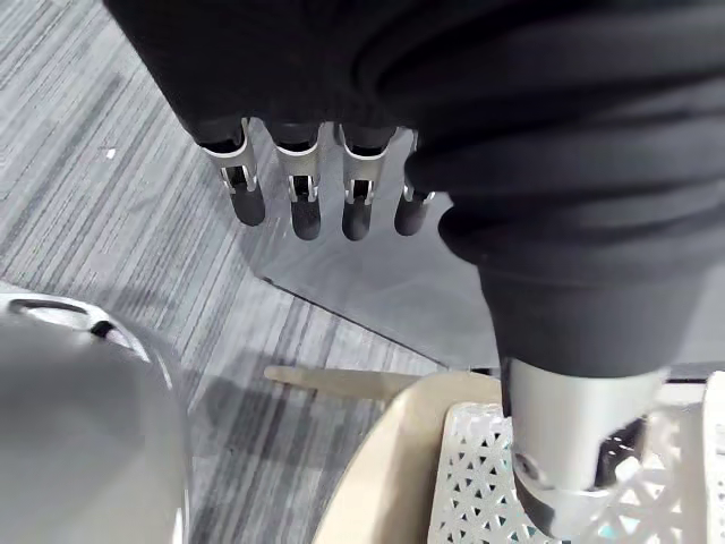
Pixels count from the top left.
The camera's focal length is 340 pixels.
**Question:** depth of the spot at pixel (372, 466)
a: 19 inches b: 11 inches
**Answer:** b

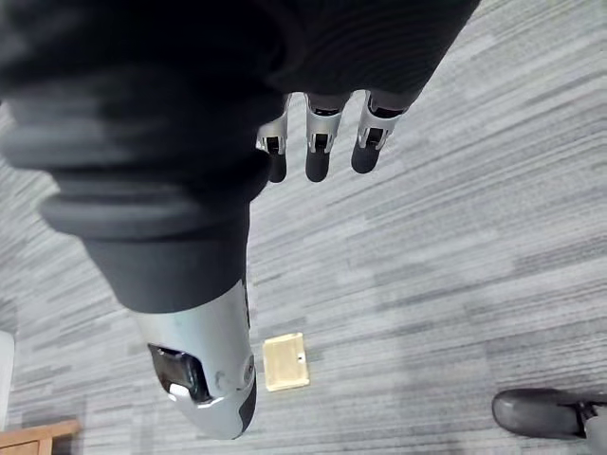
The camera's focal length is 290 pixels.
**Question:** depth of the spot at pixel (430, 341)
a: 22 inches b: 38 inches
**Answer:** a

